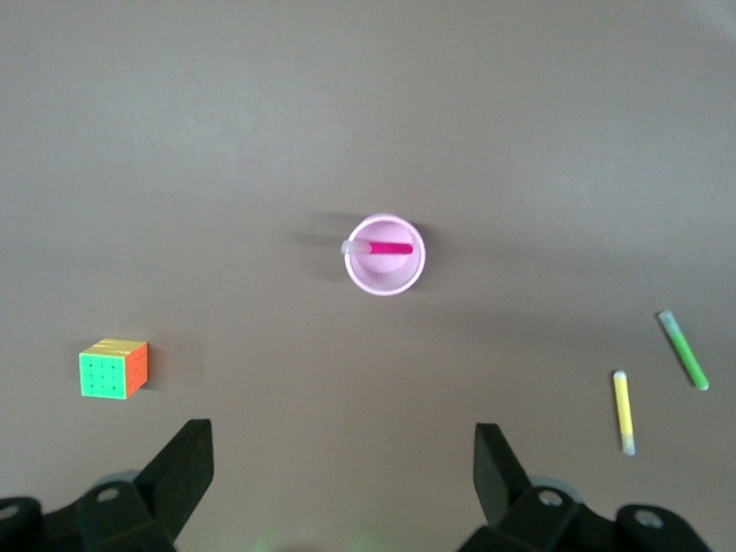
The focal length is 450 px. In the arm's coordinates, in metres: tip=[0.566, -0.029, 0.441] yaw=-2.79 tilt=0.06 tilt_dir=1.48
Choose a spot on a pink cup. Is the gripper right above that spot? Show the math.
Pink cup: pixel (380, 275)
Where the gripper would land: (370, 291)
Error right in the image: about 0.011 m
Error up in the image: about 0.008 m
Image right, in the arm's axes = (cos(yaw), sin(yaw)) = (cos(-2.79), sin(-2.79)) = (-0.939, -0.344)
Image up, in the arm's axes = (-sin(yaw), cos(yaw)) = (0.344, -0.939)
Move = error right * image right + error up * image up = 0.011 * (-0.939, -0.344) + 0.008 * (0.344, -0.939) = (-0.008, -0.011) m
New position = tip + move = (0.566, -0.029) + (-0.008, -0.011) = (0.558, -0.040) m
Length of the move = sqrt((-0.008)^2 + (-0.011)^2) = 0.014 m
Lined up (within 0.02 m)? 0.014 < 0.02, so yes
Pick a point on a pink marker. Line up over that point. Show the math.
Pink marker: pixel (361, 246)
Where the gripper would land: (370, 291)
Error right in the image: about -0.009 m
Error up in the image: about 0.052 m
Image right, in the arm's axes = (cos(yaw), sin(yaw)) = (cos(-2.79), sin(-2.79)) = (-0.939, -0.344)
Image up, in the arm's axes = (-sin(yaw), cos(yaw)) = (0.344, -0.939)
Move = error right * image right + error up * image up = -0.009 * (-0.939, -0.344) + 0.052 * (0.344, -0.939) = (0.026, -0.046) m
New position = tip + move = (0.566, -0.029) + (0.026, -0.046) = (0.592, -0.075) m
Length of the move = sqrt(0.026^2 + (-0.046)^2) = 0.053 m
Lined up before the move (within 0.02 m)? 0.053 >= 0.02, so no
